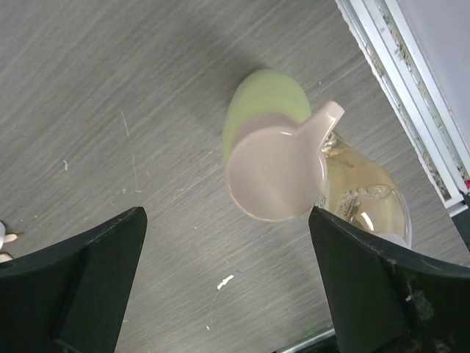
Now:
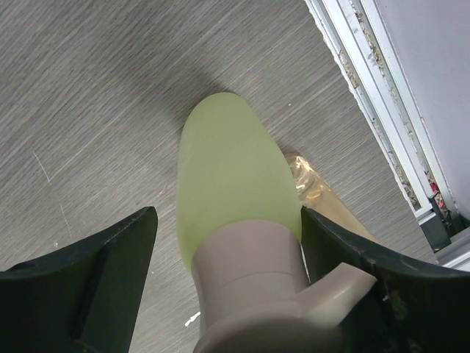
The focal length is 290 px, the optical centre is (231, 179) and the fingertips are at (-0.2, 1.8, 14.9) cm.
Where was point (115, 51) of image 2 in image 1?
[189, 35]
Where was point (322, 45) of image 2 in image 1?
[348, 34]
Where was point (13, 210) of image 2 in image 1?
[99, 157]
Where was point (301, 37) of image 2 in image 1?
[330, 27]
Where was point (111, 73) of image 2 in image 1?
[184, 51]
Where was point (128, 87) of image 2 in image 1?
[195, 63]
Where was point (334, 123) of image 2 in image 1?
[359, 101]
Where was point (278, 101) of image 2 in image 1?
[310, 80]
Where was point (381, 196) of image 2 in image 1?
[405, 177]
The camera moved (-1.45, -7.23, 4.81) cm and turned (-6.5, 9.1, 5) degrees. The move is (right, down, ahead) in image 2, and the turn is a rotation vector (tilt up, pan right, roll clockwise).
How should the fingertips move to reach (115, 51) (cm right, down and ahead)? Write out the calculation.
In image 1: (189, 35)
Lens distortion: small
Without the rotation = (189, 35) rotated by (6.5, -9.1, -5) degrees = (120, -9)
Parallax in y = -9 - 51 = -60 px
Pixels from centre = -9 - 179 = -188 px
Depth = (focal length · move down - pixels from centre · move ahead) / parallax = (290 · (-7.23) - (-188) · 4.81) / (-60) = (-2096.7 - (-904.28)) / (-60) = -1192.42 / (-60) = 19.9 cm
Right of the camera ≈ -8.1 cm
Down from the camera ≈ -9.0 cm
From the fingertips = (right, down, depth) - fingertips = (-8.1, -9.0, 19.9) - (-0.2, 1.8, 14.9) = (-7.9, -10.8, 5.0) cm
Is that point where the fingertips would close? no
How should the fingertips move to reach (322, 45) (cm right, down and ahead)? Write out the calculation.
In image 1: (348, 34)
Lens distortion: small
Without the rotation = (348, 34) rotated by (6.5, -9.1, -5) degrees = (289, -10)
Parallax in y = -10 - 45 = -55 px
Pixels from centre = -10 - 179 = -189 px
Depth = (focal length · move down - pixels from centre · move ahead) / parallax = (290 · (-7.23) - (-189) · 4.81) / (-55) = (-2096.7 - (-909.09)) / (-55) = -1187.61 / (-55) = 21.6 cm
Right of the camera ≈ 6.9 cm
Down from the camera ≈ -10.1 cm
From the fingertips = (right, down, depth) - fingertips = (6.9, -10.1, 21.6) - (-0.2, 1.8, 14.9) = (7.1, -11.9, 6.7) cm
Is that point where the fingertips would close? no
